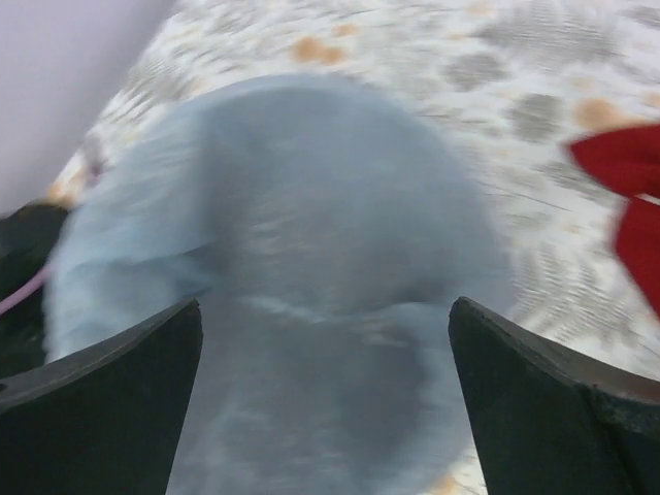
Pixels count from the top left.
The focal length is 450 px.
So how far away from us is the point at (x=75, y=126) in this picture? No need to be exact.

68 centimeters.

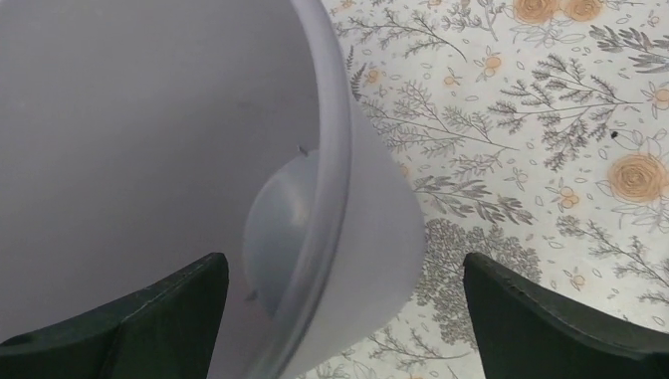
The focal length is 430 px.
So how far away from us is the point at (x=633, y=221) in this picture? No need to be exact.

32 centimeters.

